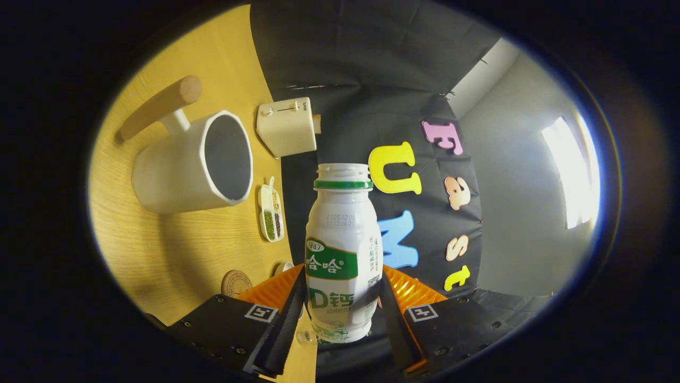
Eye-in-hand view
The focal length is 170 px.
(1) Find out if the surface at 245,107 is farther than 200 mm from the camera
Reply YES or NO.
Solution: YES
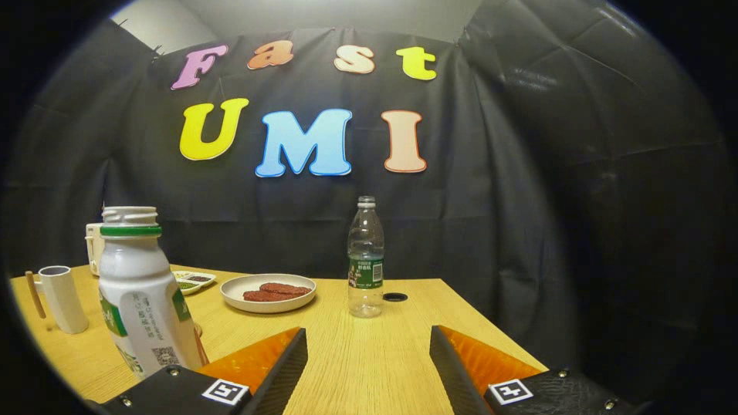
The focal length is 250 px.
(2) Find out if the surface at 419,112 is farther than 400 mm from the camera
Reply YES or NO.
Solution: YES
